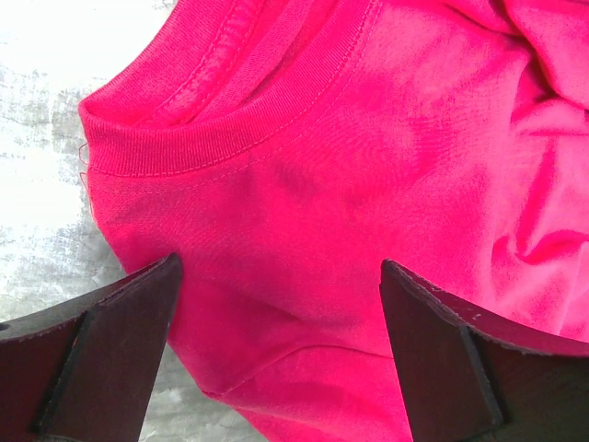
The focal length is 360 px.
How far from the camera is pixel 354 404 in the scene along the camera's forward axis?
189 mm

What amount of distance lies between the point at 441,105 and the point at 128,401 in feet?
0.551

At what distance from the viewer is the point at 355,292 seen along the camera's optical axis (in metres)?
0.171

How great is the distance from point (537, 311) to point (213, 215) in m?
0.206

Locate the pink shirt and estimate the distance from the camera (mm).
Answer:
(368,184), 161 mm

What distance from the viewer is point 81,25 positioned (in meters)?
0.121

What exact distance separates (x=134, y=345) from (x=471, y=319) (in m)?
0.094

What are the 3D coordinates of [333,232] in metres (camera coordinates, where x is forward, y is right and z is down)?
(0.163, 0.018, 0.004)

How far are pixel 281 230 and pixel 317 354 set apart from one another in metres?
0.072

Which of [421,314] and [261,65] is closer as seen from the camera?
[421,314]

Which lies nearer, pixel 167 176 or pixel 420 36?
pixel 167 176

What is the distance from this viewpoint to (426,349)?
97 millimetres

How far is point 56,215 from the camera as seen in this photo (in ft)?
0.440

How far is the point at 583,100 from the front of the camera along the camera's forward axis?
177mm

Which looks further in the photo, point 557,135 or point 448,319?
point 557,135

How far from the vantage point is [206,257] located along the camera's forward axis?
149 mm

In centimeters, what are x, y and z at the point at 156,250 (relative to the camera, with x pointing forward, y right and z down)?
(14.3, -5.4, 1.1)

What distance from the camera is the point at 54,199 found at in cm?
13.2
